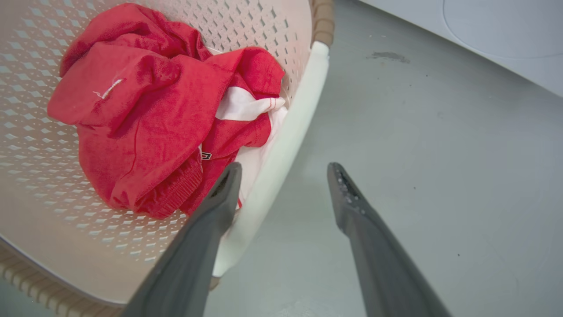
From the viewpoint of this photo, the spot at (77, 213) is 20.0 centimeters away.
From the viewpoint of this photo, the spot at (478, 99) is 26.9 centimeters away.
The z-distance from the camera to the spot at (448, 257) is 25.0 centimeters.
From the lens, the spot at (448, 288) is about 24.5 centimeters away.
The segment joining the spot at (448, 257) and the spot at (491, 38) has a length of 23.7 centimeters.
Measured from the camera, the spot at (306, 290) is 25.2 centimeters away.
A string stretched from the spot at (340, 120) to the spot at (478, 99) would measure 17.6 centimeters.
